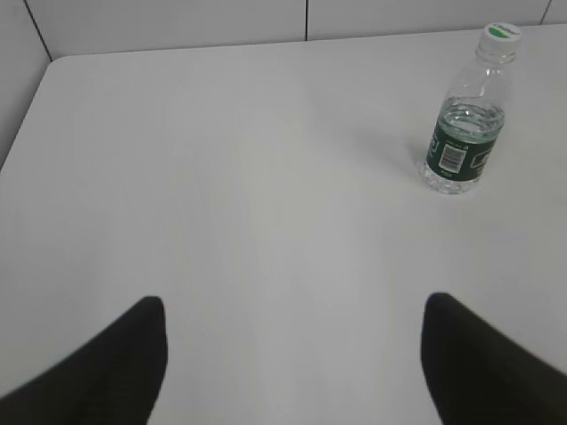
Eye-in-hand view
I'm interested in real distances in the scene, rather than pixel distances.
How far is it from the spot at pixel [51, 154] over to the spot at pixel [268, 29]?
367 mm
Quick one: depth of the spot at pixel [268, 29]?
681 mm
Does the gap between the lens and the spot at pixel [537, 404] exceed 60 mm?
Yes
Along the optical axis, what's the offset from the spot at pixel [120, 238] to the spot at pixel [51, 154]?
87 mm
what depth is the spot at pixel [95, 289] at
409 mm
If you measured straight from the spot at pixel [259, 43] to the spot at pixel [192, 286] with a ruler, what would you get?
448 mm
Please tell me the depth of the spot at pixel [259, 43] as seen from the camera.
697 mm
